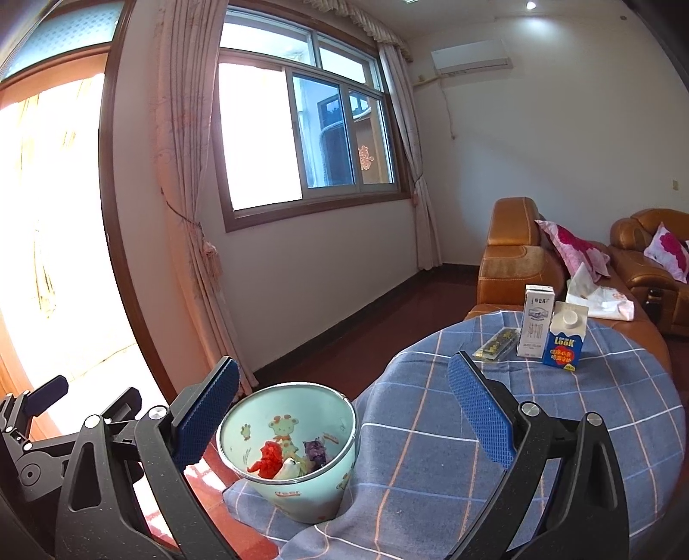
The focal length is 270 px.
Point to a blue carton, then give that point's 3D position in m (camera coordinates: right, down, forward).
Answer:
[564, 345], at (0.381, 0.107, 0.324)

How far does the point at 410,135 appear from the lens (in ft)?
7.126

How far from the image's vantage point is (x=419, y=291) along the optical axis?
248.4 centimetres

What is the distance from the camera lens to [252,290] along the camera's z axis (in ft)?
4.261

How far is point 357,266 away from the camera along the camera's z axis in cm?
191.1

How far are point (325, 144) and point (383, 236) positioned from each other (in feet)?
2.840

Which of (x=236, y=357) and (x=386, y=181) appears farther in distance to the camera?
(x=386, y=181)

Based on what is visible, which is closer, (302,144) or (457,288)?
(302,144)

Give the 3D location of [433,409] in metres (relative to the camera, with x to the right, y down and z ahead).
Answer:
(0.134, 0.182, 0.336)

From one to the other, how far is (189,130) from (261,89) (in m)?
0.686

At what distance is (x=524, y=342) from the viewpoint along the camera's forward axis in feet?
1.281

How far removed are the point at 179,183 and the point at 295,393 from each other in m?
0.908

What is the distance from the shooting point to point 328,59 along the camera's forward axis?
165.0 centimetres

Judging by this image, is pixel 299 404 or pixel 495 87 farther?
pixel 495 87

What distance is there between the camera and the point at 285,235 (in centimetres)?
142.5

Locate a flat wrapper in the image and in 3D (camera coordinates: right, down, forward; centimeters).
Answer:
[498,345], at (29.3, 11.7, 42.4)

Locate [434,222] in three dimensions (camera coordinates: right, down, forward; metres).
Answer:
(0.943, -0.600, 2.513)

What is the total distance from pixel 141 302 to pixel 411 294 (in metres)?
2.161

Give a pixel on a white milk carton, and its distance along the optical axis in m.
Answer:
(536,328), 0.370 m

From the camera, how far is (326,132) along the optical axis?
169.4 cm
